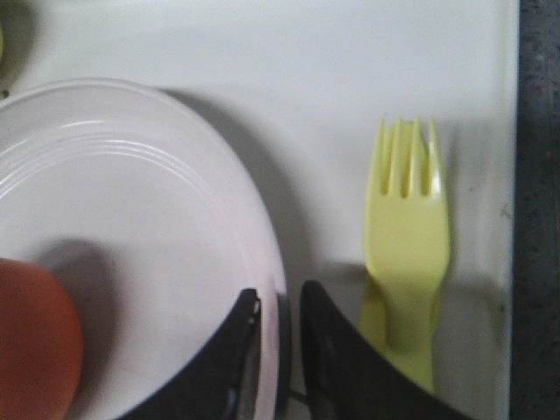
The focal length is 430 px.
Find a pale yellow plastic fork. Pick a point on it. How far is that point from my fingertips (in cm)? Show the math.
Where the fingertips would meet: pixel (288, 318), depth ≈ 11.7 cm
Pale yellow plastic fork: pixel (404, 254), depth ≈ 12.6 cm
Ahead = object depth - fingertip depth = 12.6 - 11.7 = 0.9 cm
Right of the fingertips ≈ 3.4 cm
Down from the fingertips ≈ -1.6 cm
Total distance = √(ahead² + right² + down²) = √(0.9² + 3.4² + (-1.6)²) = 3.9 cm
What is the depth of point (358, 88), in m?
0.156
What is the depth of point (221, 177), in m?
0.149
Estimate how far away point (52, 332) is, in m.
0.134
